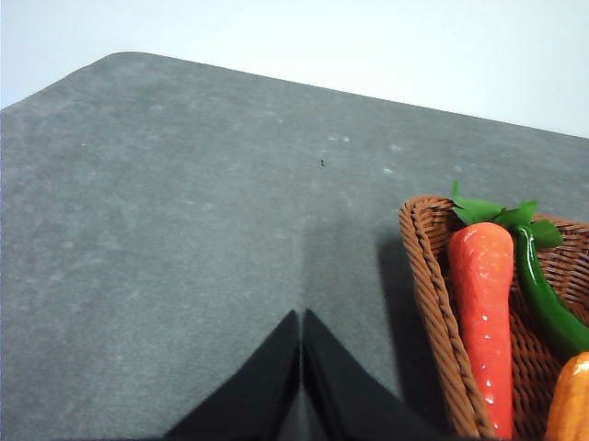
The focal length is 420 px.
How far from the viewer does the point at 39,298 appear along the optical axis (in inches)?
10.21

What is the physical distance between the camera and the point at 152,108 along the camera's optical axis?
0.522 metres

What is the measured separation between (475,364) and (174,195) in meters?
0.277

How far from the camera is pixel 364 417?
73mm

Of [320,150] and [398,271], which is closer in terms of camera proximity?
[398,271]

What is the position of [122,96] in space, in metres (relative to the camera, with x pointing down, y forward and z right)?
(-0.159, 0.539, -0.235)

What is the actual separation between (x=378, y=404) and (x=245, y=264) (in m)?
0.250

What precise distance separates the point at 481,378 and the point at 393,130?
1.459 ft

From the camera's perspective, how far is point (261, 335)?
266 mm

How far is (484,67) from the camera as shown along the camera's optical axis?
0.695m

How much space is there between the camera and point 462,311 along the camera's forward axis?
0.254 meters

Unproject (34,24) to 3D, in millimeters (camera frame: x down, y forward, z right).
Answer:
(-320, 681, -444)

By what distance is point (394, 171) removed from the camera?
0.499 metres

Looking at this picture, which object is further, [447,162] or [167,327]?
[447,162]

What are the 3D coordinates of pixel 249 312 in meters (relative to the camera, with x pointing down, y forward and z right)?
(0.062, 0.280, -0.038)

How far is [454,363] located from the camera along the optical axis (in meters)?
0.191

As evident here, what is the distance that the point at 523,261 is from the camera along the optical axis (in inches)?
11.68

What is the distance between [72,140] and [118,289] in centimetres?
22.5

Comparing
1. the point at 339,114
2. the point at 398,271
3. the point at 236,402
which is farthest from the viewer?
the point at 339,114

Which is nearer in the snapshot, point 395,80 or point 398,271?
point 398,271

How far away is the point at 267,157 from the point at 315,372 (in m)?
0.397

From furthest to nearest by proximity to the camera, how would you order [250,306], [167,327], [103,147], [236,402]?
[103,147], [250,306], [167,327], [236,402]

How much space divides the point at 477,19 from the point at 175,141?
0.507 m
